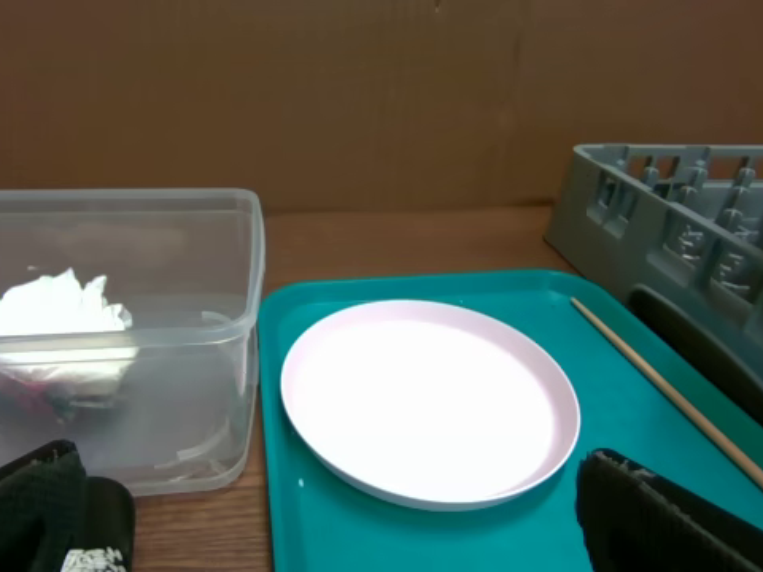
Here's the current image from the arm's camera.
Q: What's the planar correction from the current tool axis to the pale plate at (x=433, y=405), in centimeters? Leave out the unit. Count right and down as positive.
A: [6.4, 14.6]
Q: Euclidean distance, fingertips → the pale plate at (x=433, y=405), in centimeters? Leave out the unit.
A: 25.4
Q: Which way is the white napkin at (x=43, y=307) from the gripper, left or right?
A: left
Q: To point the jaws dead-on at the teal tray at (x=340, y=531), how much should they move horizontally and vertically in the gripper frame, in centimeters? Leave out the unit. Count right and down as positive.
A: [0.4, 15.5]
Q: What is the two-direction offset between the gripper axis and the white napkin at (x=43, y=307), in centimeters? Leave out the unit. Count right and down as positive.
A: [-18.5, 8.3]
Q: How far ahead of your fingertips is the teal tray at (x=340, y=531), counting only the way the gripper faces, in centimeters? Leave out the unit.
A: 11.0
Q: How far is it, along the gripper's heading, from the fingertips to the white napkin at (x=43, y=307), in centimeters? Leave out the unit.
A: 21.6
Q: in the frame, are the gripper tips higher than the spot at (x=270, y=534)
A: yes
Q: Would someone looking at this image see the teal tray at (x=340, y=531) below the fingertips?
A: yes
